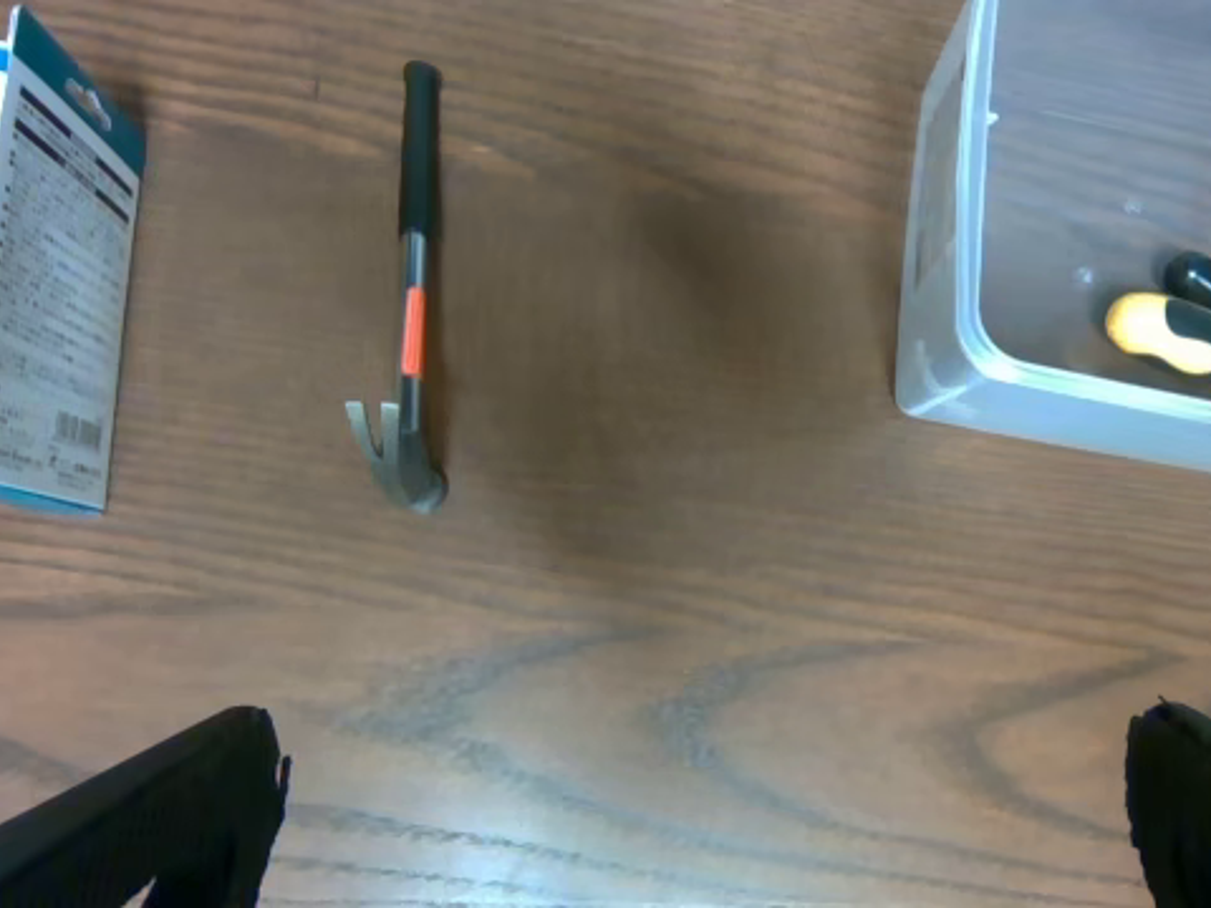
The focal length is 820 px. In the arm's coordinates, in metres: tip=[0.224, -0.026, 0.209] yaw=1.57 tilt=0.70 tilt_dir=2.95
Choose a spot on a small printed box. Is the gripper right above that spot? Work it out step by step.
Small printed box: pixel (31, 150)
Spot straight below the gripper: (631, 676)
Offset right in the picture ≈ -0.195 m
Offset up in the picture ≈ 0.159 m
Picture right, in the arm's axes = (cos(yaw), sin(yaw)) = (cos(1.57), sin(1.57)) = (0.001, 1.000)
Picture up, in the arm's axes = (-sin(yaw), cos(yaw)) = (-1.000, 0.001)
Move = offset right × picture right + offset up × picture up = -0.195 × (0.001, 1.000) + 0.159 × (-1.000, 0.001) = (-0.159, -0.195) m
New position = tip + move = (0.224, -0.026) + (-0.159, -0.195) = (0.065, -0.221) m
Length of the move = √((-0.159)² + (-0.195)²) = 0.252 m
Lined up (within 0.02 m)? 0.252 ≥ 0.02, so no
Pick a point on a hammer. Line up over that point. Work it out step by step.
Hammer: pixel (407, 475)
Spot straight below the gripper: (631, 676)
Offset right in the picture ≈ -0.084 m
Offset up in the picture ≈ 0.070 m
Picture right, in the arm's axes = (cos(yaw), sin(yaw)) = (cos(1.57), sin(1.57)) = (0.001, 1.000)
Picture up, in the arm's axes = (-sin(yaw), cos(yaw)) = (-1.000, 0.001)
Move = offset right × picture right + offset up × picture up = -0.084 × (0.001, 1.000) + 0.070 × (-1.000, 0.001) = (-0.070, -0.084) m
New position = tip + move = (0.224, -0.026) + (-0.070, -0.084) = (0.154, -0.110) m
Length of the move = √((-0.070)² + (-0.084)²) = 0.109 m
Lined up already (within 0.02 m)? 0.109 ≥ 0.02, so no
